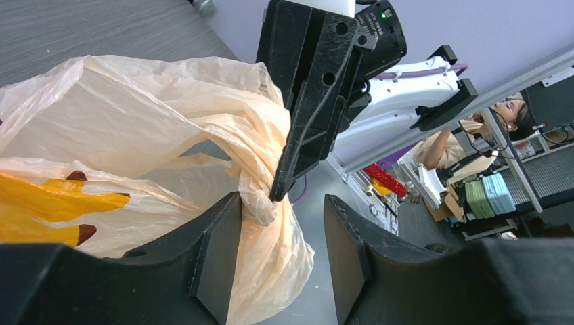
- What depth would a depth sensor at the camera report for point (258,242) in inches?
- approximately 6 inches
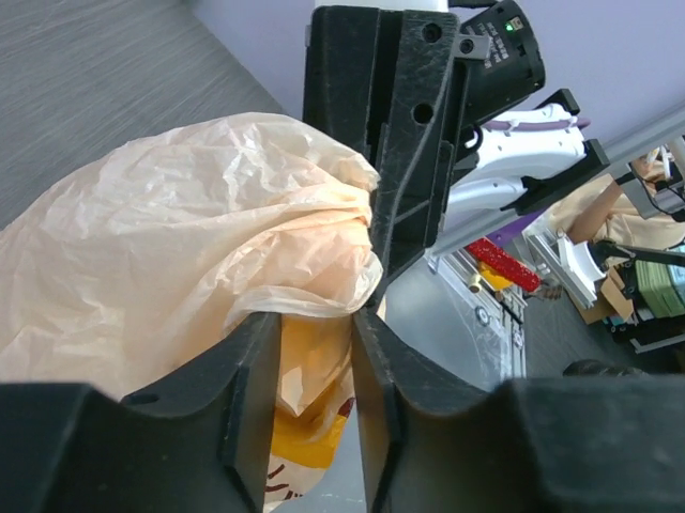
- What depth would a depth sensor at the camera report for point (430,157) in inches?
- approximately 8 inches
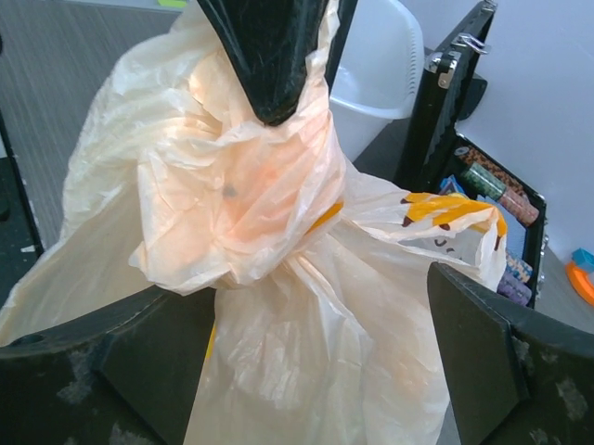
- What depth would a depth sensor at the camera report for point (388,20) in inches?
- approximately 25 inches
